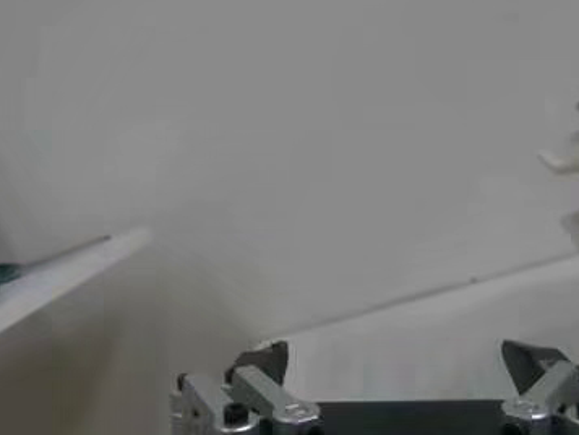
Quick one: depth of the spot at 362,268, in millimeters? 745 mm
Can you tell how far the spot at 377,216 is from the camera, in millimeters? 725 mm
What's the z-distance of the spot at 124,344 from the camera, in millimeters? 845 mm
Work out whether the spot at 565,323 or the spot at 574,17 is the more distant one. The spot at 574,17
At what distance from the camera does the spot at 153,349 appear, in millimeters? 838 mm
